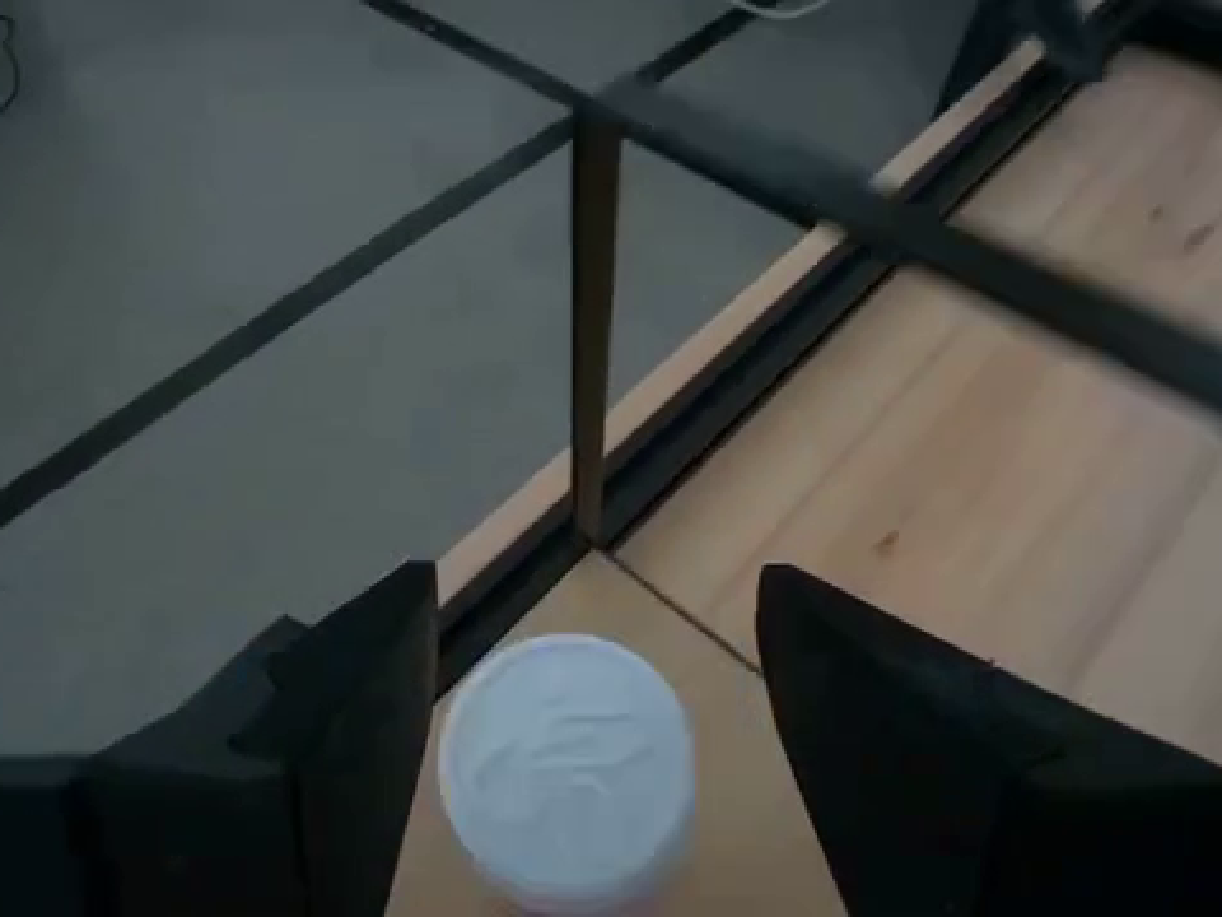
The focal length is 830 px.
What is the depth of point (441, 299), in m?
1.56
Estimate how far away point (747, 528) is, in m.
0.28
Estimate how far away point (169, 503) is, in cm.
133.1
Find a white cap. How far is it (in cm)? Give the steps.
Location: (568, 755)
Endpoints: (441, 774), (693, 774)
Size in the image = 693 - 441 = 252 px
Real size ≈ 3.5 cm
Depth = focal length × real size / size in the image = 830 × 3.5 / 252 = 11.5 cm
